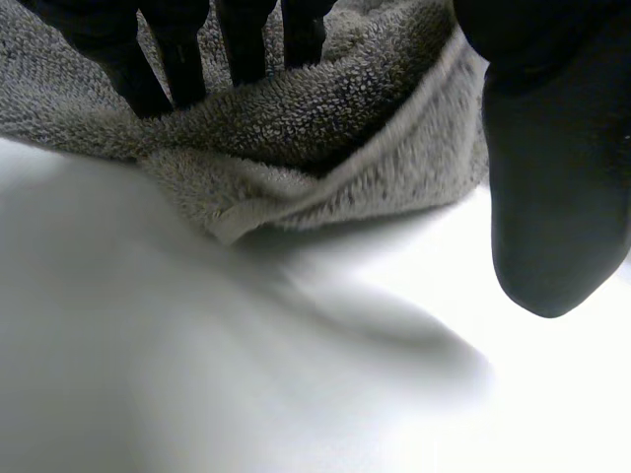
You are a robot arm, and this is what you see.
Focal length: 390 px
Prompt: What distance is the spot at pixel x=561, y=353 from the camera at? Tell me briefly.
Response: The distance between the lens and the spot at pixel x=561, y=353 is 0.22m.

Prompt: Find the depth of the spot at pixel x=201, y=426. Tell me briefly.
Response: The spot at pixel x=201, y=426 sits 0.19m from the camera.

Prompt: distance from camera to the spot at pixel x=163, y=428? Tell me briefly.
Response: From the lens, the spot at pixel x=163, y=428 is about 0.18m away.

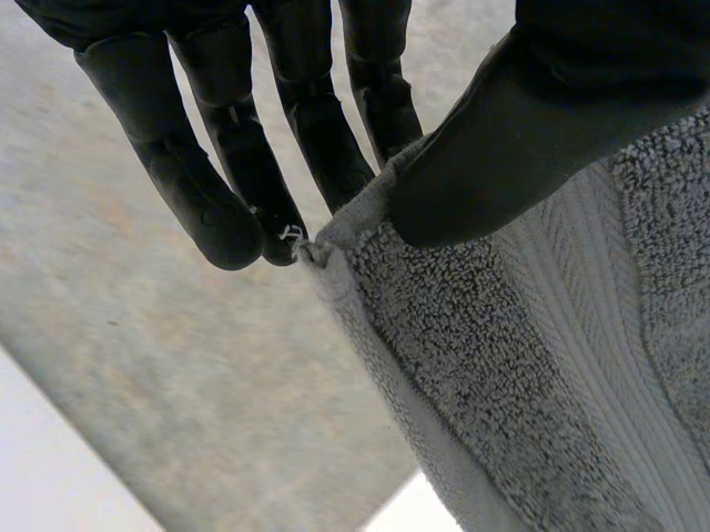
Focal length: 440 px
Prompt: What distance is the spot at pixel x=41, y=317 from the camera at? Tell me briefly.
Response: The distance between the lens and the spot at pixel x=41, y=317 is 0.60m.

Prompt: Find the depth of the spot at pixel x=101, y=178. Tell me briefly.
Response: The spot at pixel x=101, y=178 sits 0.63m from the camera.

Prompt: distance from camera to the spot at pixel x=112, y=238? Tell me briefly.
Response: From the lens, the spot at pixel x=112, y=238 is about 0.62m away.

